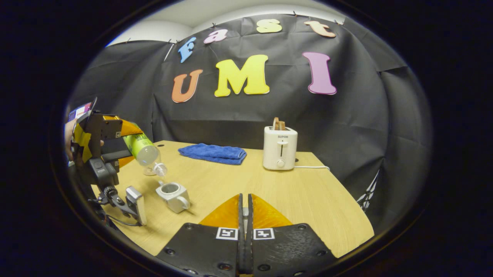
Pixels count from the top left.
What's the actual width across the white toaster, in inches? Write numbers in words.
Five inches.
From the camera's point of view, which is nearer: the folded blue cloth or the white teapot?
The white teapot.
How much distance lies between the folded blue cloth at x=212, y=153 and the white toaster at x=280, y=148, point to point, in inches? Write numbers in words.
Thirteen inches.
